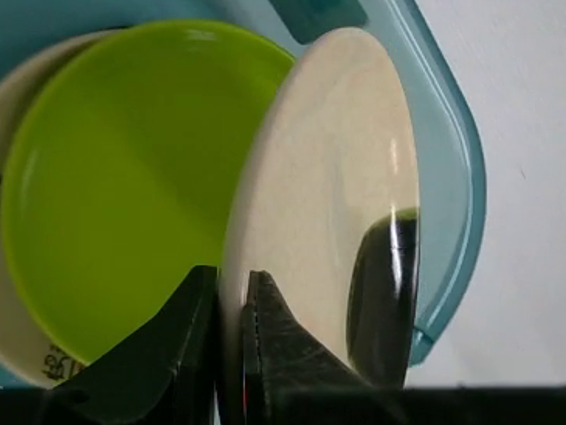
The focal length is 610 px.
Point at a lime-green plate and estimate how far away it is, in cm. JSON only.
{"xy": [129, 151], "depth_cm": 23.4}
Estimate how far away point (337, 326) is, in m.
0.198
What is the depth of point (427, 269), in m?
0.263
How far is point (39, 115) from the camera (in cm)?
21.3
